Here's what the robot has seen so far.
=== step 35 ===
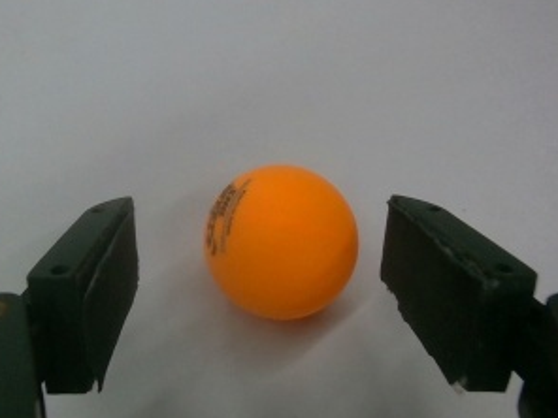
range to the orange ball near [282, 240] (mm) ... 93
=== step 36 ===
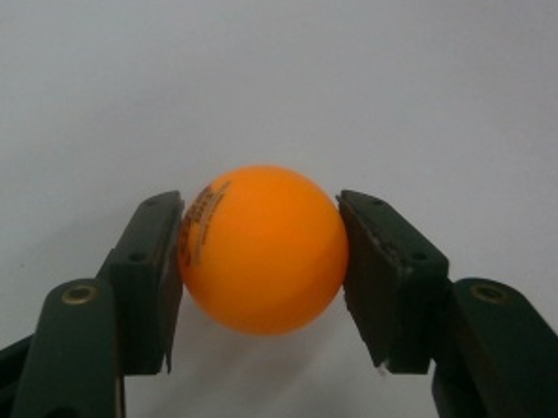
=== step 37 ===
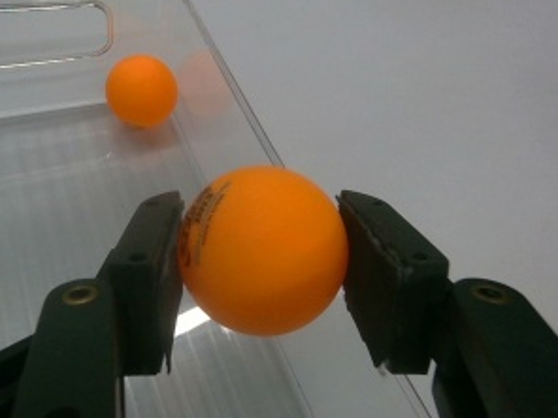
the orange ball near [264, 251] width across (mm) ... 33
